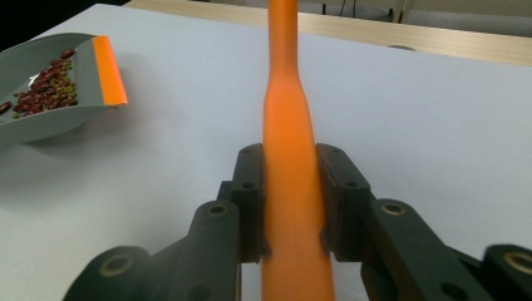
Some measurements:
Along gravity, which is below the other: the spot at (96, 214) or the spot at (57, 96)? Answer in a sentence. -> The spot at (96, 214) is lower.
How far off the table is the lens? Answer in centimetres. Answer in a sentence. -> It's 17.6 cm up.
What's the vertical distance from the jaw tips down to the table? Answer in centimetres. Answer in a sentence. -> The drop is 8.6 cm.
